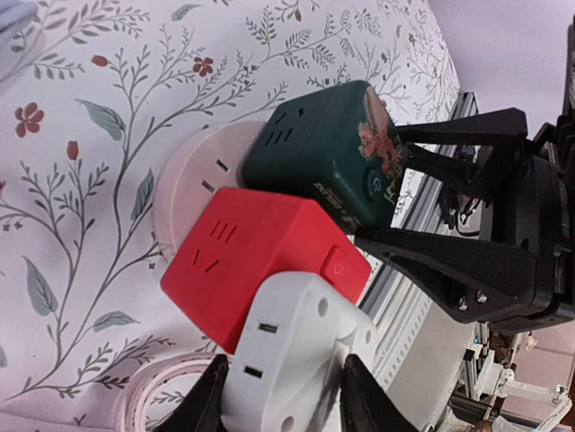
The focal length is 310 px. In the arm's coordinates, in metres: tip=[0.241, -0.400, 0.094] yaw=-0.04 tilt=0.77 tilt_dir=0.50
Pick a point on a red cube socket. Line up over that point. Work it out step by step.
Red cube socket: at (250, 236)
Spot straight below the gripper: (285, 370)
Error right in the image ≈ 0.001 m
Error up in the image ≈ 0.043 m
Image right, in the arm's axes = (cos(yaw), sin(yaw)) = (cos(-0.04), sin(-0.04)) = (0.999, -0.040)
Image up, in the arm's axes = (-sin(yaw), cos(yaw)) = (0.040, 0.999)
Move = error right * image right + error up * image up = 0.001 * (0.999, -0.040) + 0.043 * (0.040, 0.999) = (0.003, 0.043) m
New position = tip + move = (0.241, -0.400) + (0.003, 0.043) = (0.244, -0.357) m
Distance to move = sqrt(0.003^2 + 0.043^2) = 0.043 m
Lined up to begin with (within 0.02 m)? 0.043 >= 0.02, so no
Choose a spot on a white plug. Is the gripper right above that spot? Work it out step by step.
White plug: at (302, 328)
Spot straight below the gripper: (285, 370)
Error right in the image ≈ -0.006 m (measured in the arm's xy plane; from this camera angle, the point appears right of the landing spot)
Error up in the image ≈ 0.024 m
Image right, in the arm's axes = (cos(yaw), sin(yaw)) = (cos(-0.04), sin(-0.04)) = (0.999, -0.040)
Image up, in the arm's axes = (-sin(yaw), cos(yaw)) = (0.040, 0.999)
Move = error right * image right + error up * image up = -0.006 * (0.999, -0.040) + 0.024 * (0.040, 0.999) = (-0.005, 0.024) m
New position = tip + move = (0.241, -0.400) + (-0.005, 0.024) = (0.236, -0.376) m
Distance to move = sqrt((-0.005)^2 + 0.024^2) = 0.025 m
Lined up (within 0.02 m)? 0.025 >= 0.02, so no
